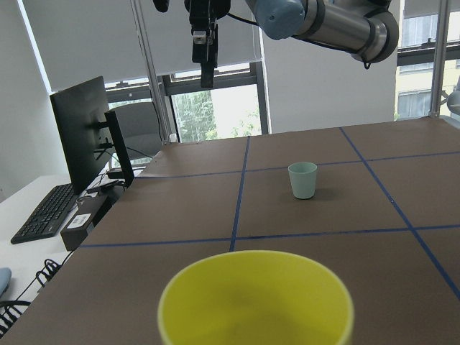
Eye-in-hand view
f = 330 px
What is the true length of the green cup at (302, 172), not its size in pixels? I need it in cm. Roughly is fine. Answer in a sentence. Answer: It's 11 cm long.
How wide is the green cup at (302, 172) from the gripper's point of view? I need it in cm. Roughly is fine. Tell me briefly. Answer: The green cup at (302, 172): about 7 cm.
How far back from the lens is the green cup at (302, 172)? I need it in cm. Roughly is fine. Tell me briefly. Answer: Roughly 94 cm from the viewpoint.
